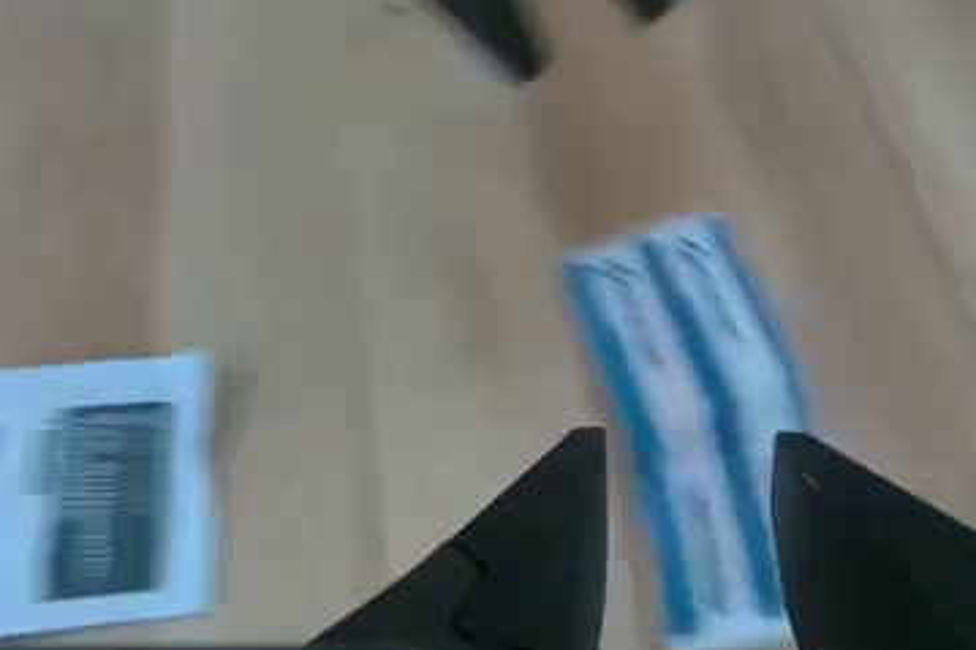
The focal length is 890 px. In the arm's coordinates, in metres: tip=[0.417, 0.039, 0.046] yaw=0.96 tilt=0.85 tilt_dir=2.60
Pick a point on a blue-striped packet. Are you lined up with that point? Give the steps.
Blue-striped packet: at (681, 335)
Where the gripper would land if it went straight down: (694, 558)
Error right in the picture: about 0.000 m
Error up in the picture: about 0.042 m
Picture right, in the arm's axes = (cos(yaw), sin(yaw)) = (cos(0.96), sin(0.96)) = (0.574, 0.819)
Picture up, in the arm's axes = (-sin(yaw), cos(yaw)) = (-0.819, 0.574)
Move = error right * picture right + error up * picture up = 0.000 * (0.574, 0.819) + 0.042 * (-0.819, 0.574) = (-0.034, 0.024) m
Goal = tip + move = (0.417, 0.039) + (-0.034, 0.024) = (0.383, 0.063) m
Length of the move = sqrt((-0.034)^2 + 0.024^2) = 0.042 m
Lined up (within 0.02 m)? 0.042 >= 0.02, so no
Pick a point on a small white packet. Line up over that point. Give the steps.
Small white packet: at (66, 504)
Where the gripper would land if it went straight down: (694, 558)
Error right in the picture: about -0.117 m
Error up in the picture: about 0.011 m
Picture right, in the arm's axes = (cos(yaw), sin(yaw)) = (cos(0.96), sin(0.96)) = (0.574, 0.819)
Picture up, in the arm's axes = (-sin(yaw), cos(yaw)) = (-0.819, 0.574)
Move = error right * picture right + error up * picture up = -0.117 * (0.574, 0.819) + 0.011 * (-0.819, 0.574) = (-0.076, -0.090) m
Goal = tip + move = (0.417, 0.039) + (-0.076, -0.090) = (0.341, -0.051) m
Length of the move = sqrt((-0.076)^2 + (-0.090)^2) = 0.118 m
Lined up already (within 0.02 m)? 0.118 >= 0.02, so no
